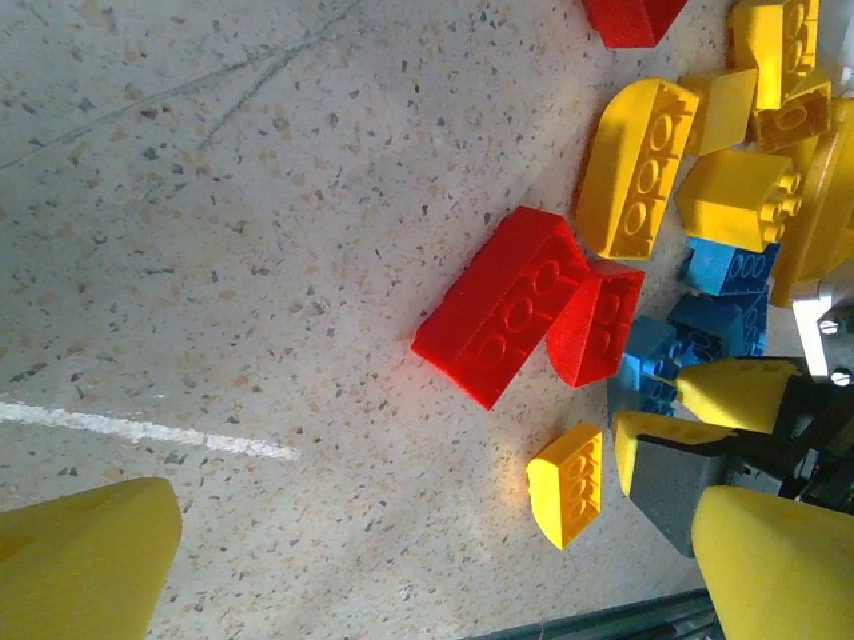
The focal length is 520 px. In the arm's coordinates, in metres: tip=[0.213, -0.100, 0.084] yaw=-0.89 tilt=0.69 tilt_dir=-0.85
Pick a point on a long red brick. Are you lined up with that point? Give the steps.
Long red brick: at (501, 307)
Where the gripper would land if lowered straight down: (265, 351)
Error right in the image ≈ 0.071 m
Error up in the image ≈ 0.002 m
Image right, in the arm's axes = (cos(yaw), sin(yaw)) = (cos(-0.89), sin(-0.89)) = (0.629, -0.777)
Image up, in the arm's axes = (-sin(yaw), cos(yaw)) = (0.777, 0.629)
Move = error right × image right + error up × image up = 0.071 × (0.629, -0.777) + 0.002 × (0.777, 0.629) = (0.046, -0.054) m
Goal = tip + move = (0.213, -0.100) + (0.046, -0.054) = (0.259, -0.154) m
Length of the move = √(0.046² + (-0.054)²) = 0.071 m
Lined up (within 0.02 m)? 0.071 ≥ 0.02, so no
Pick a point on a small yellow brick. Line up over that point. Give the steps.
Small yellow brick: at (567, 483)
Where the gripper would land if lowered straight down: (265, 351)
Error right in the image ≈ 0.122 m
Error up in the image ≈ -0.103 m
Image right, in the arm's axes = (cos(yaw), sin(yaw)) = (cos(-0.89), sin(-0.89)) = (0.629, -0.777)
Image up, in the arm's axes = (-sin(yaw), cos(yaw)) = (0.777, 0.629)
Move = error right × image right + error up × image up = 0.122 × (0.629, -0.777) + (-0.103) × (0.777, 0.629) = (-0.003, -0.160) m
Goal = tip + move = (0.213, -0.100) + (-0.003, -0.160) = (0.210, -0.260) m
Length of the move = √((-0.003)² + (-0.160)²) = 0.160 m
Lined up before moving (within 0.02 m)? 0.160 ≥ 0.02, so no
